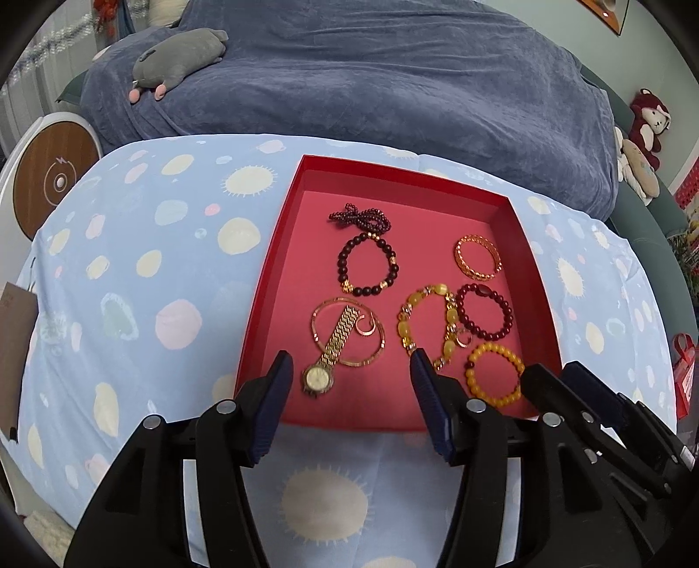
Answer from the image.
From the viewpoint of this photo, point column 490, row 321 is 23 centimetres away.
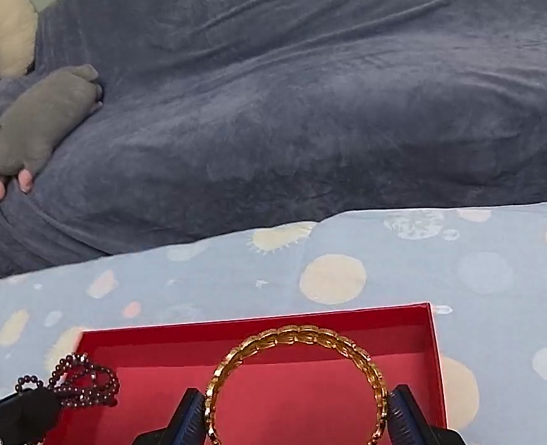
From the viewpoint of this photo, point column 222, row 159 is 75 centimetres away.
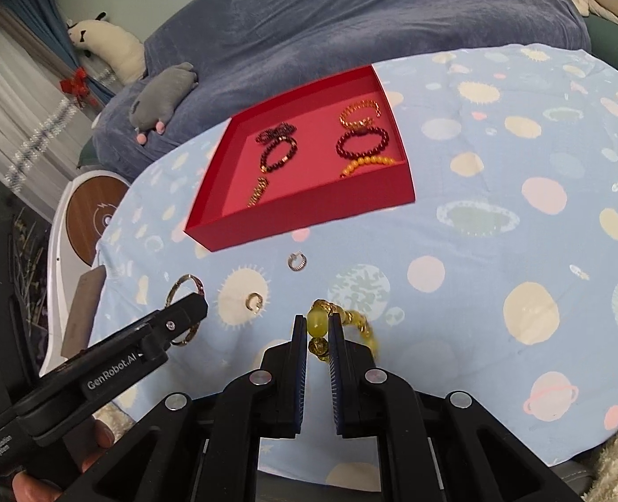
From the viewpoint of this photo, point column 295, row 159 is 34 centimetres away.
